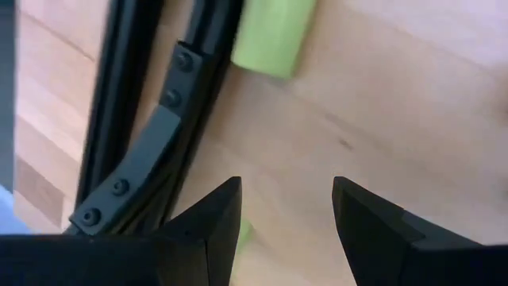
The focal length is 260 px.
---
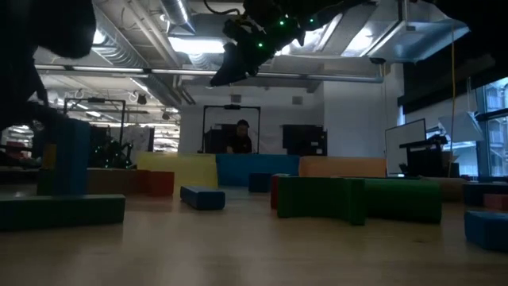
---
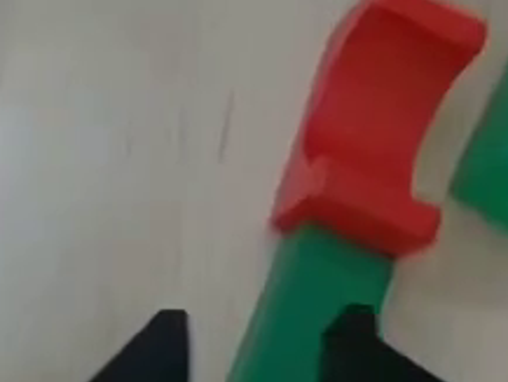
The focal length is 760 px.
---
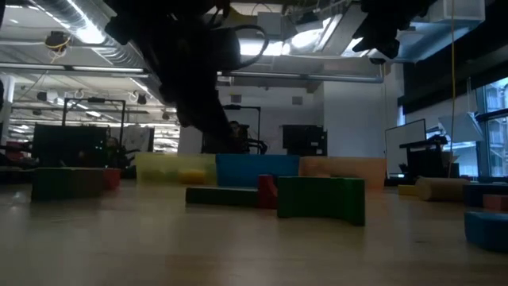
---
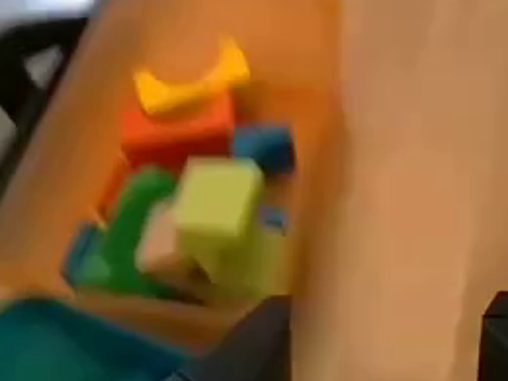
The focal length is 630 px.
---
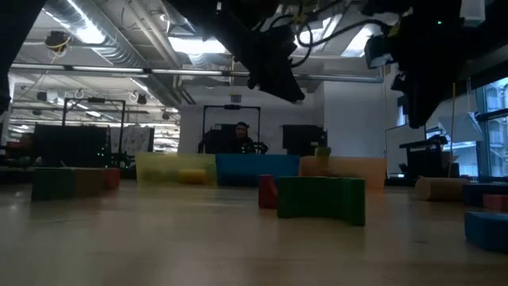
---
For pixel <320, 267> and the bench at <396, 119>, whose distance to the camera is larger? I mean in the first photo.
Pixel <320, 267>.
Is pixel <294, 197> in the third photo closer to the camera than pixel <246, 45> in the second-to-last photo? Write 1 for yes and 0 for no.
1
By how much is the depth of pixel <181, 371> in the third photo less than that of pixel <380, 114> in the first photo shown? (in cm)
3.9 centimeters.
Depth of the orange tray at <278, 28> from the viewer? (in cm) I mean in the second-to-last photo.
~35.2 centimeters.
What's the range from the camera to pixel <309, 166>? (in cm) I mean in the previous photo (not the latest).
~33.4 centimeters.
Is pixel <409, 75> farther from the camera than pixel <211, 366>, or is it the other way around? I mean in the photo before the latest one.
Pixel <409, 75>.
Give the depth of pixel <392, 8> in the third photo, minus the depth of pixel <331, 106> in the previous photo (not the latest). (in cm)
-17.0 centimeters.
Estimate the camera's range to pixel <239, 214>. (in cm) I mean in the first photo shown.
~9.6 centimeters.
